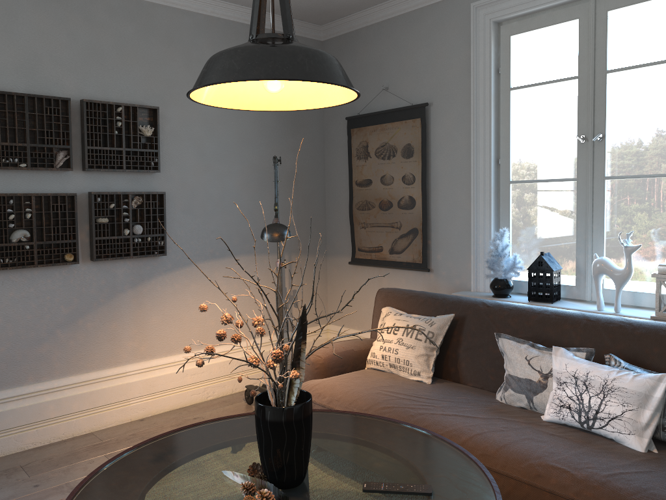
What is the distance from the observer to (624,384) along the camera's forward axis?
85.3 inches

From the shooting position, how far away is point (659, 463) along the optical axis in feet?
6.50

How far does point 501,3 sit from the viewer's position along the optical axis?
11.2 feet

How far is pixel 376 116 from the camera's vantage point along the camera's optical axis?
13.7ft

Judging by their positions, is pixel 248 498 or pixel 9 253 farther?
pixel 9 253

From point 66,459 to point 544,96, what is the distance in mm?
3339

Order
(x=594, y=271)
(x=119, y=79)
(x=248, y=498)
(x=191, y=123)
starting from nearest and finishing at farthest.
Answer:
(x=248, y=498) < (x=594, y=271) < (x=119, y=79) < (x=191, y=123)

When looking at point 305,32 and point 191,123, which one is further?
point 305,32

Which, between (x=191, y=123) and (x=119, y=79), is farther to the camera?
(x=191, y=123)

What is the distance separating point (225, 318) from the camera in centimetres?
187

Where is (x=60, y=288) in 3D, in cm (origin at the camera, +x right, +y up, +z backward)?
(-160, -25, -338)

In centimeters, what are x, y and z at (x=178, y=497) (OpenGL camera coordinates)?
(-46, -75, -172)

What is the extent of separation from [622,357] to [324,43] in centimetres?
329

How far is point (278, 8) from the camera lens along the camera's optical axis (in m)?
4.10

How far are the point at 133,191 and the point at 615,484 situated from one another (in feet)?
9.92

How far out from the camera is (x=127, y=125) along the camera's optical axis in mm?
3581

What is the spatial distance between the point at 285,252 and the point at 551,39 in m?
2.35

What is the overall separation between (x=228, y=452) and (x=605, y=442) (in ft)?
4.58

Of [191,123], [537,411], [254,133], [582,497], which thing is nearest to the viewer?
[582,497]

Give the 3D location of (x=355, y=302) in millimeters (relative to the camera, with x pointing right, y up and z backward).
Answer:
(177, -442, -4541)

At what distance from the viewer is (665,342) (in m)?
2.33

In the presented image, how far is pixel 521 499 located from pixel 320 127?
3306 millimetres

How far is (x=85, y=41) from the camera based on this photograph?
342cm
